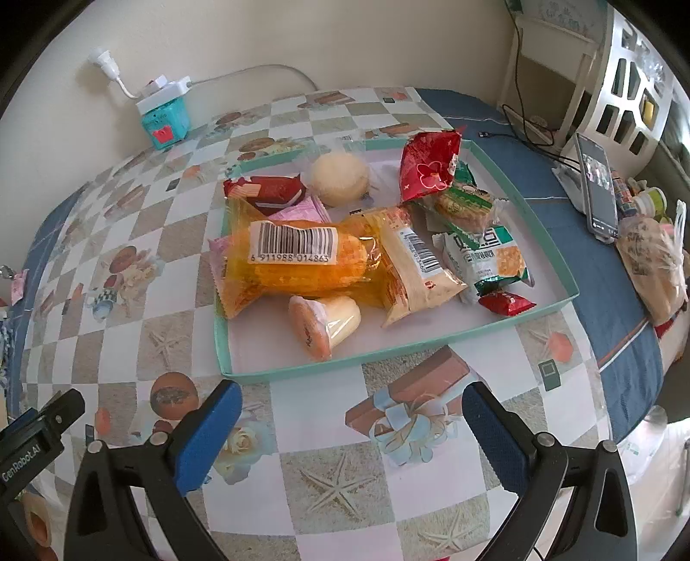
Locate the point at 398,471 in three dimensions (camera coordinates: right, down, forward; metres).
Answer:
(0.031, 0.107, 0.144)

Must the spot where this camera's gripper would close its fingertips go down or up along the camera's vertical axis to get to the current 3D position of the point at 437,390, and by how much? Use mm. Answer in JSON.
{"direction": "down", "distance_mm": 23}

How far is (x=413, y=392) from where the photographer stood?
0.17m

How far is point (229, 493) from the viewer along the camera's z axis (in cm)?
13.6

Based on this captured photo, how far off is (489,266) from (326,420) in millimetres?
161

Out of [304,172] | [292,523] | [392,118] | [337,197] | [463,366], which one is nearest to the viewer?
[292,523]

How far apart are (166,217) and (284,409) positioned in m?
0.27

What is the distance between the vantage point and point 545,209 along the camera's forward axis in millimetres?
254

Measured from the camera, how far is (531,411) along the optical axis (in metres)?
0.15

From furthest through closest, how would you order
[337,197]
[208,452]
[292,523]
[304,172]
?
[304,172] → [337,197] → [292,523] → [208,452]

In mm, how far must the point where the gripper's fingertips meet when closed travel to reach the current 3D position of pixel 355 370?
50

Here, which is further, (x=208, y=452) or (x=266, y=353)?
(x=266, y=353)

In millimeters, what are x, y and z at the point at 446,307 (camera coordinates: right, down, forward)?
(75, 3, 196)

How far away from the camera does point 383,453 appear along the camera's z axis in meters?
0.15

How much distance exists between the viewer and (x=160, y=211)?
26.5 cm

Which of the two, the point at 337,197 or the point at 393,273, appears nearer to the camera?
the point at 393,273

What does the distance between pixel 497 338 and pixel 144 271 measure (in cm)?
34.6

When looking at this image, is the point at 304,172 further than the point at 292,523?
Yes

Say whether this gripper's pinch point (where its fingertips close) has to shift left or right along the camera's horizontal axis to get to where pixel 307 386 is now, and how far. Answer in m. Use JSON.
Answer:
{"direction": "left", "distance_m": 0.030}

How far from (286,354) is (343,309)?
0.182ft

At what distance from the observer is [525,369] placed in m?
0.17

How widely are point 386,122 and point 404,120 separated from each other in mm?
33

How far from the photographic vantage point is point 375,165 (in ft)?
0.91

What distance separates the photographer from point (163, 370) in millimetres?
177

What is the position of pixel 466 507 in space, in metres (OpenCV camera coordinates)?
(0.079, 0.137, 0.126)

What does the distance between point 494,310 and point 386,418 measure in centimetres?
11.8

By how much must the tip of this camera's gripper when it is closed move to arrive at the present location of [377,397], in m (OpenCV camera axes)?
(0.018, 0.026, 0.040)
